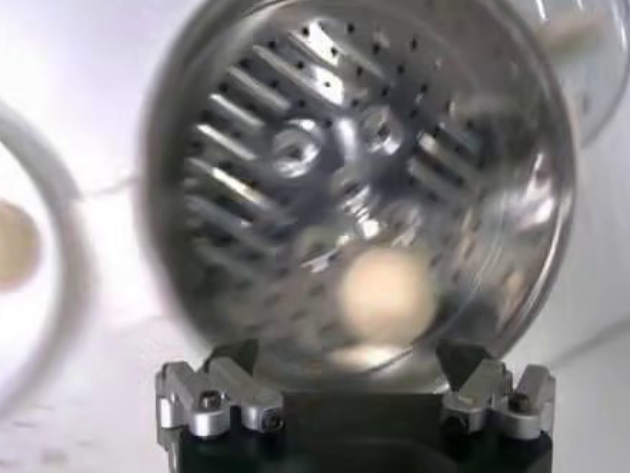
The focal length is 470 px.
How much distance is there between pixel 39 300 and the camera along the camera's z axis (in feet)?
1.46

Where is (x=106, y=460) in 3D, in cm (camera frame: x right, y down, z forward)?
(-21.1, 22.7, 47.5)

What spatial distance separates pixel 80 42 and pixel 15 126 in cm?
10.0

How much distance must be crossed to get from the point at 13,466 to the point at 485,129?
538 millimetres

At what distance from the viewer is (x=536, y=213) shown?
37.6 centimetres

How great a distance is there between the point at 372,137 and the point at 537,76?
0.14m

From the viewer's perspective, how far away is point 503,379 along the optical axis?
0.556 ft

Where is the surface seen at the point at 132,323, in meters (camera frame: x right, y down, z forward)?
(-0.183, 0.087, 0.472)

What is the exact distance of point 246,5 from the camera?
31.6cm

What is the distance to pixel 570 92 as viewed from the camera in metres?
0.59

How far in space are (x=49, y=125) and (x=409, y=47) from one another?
33.6cm

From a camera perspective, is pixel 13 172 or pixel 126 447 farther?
pixel 126 447

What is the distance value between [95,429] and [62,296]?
13.9 cm

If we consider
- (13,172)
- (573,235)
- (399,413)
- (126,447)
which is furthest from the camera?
(573,235)

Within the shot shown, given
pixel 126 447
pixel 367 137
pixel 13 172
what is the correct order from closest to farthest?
1. pixel 367 137
2. pixel 13 172
3. pixel 126 447

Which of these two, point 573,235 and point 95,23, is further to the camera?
point 573,235

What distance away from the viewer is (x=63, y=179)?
17.65 inches

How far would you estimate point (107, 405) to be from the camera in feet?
1.55

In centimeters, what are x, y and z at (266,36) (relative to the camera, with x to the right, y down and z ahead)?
(-3.6, -14.8, 34.7)

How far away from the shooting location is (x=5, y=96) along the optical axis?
1.417ft

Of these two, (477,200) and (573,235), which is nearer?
(477,200)

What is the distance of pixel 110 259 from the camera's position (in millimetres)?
461

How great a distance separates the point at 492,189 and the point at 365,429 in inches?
12.18
